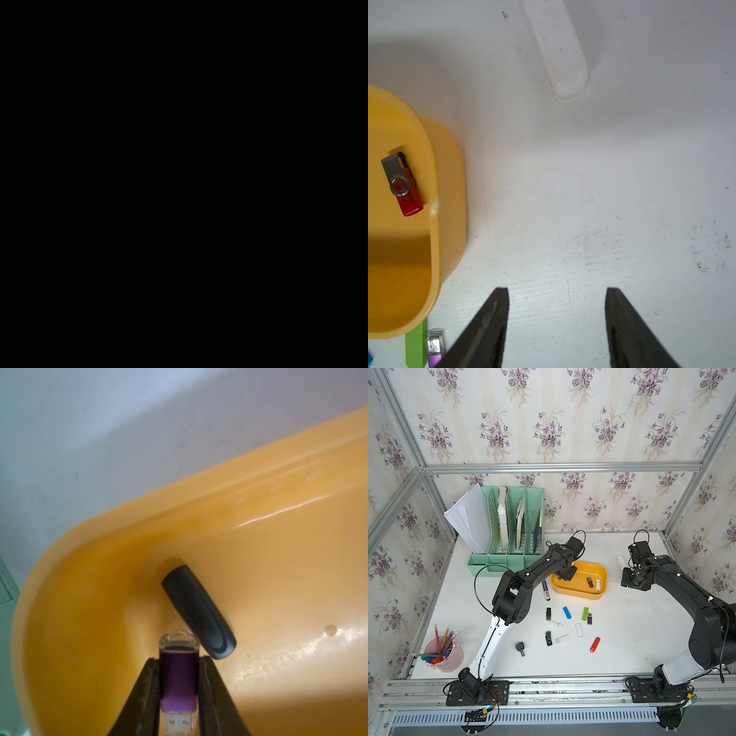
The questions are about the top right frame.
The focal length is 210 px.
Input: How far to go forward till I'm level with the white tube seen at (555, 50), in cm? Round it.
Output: 11 cm
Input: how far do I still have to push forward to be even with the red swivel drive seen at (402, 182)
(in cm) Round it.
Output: 10 cm
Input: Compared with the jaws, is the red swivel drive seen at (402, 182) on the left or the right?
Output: Left
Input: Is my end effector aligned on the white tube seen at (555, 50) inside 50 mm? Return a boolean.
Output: False
